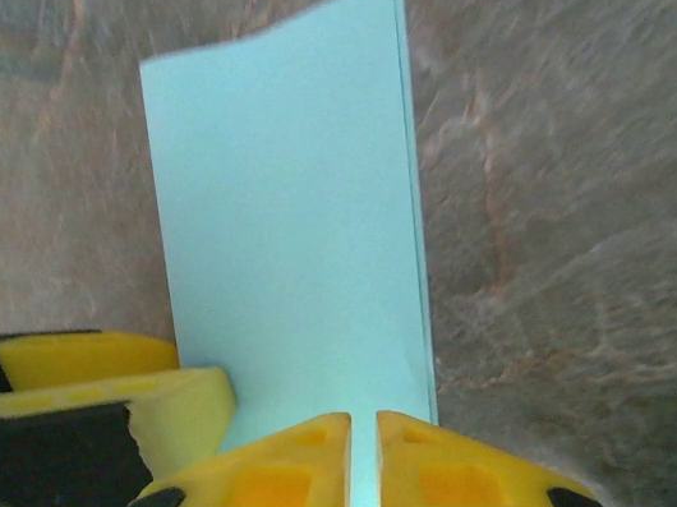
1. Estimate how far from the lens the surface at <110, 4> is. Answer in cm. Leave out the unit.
19.1
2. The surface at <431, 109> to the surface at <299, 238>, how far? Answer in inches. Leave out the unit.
2.0
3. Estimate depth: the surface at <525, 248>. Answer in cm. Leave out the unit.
9.0
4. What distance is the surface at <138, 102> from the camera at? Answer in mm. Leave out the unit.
187
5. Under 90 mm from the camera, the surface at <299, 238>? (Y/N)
N
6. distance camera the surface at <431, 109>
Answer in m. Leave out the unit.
0.100
